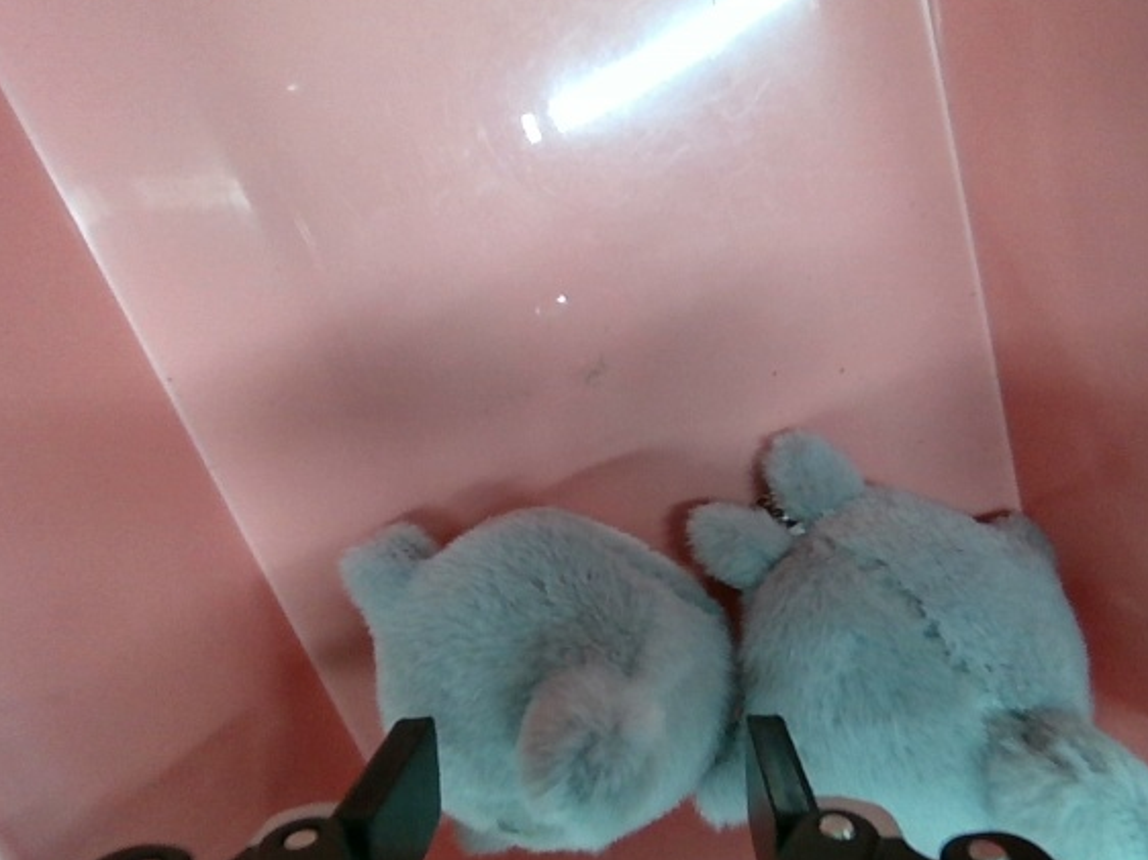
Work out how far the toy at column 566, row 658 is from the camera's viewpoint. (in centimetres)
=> 17.7 cm
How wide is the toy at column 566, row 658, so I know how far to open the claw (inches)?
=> 3.3 in
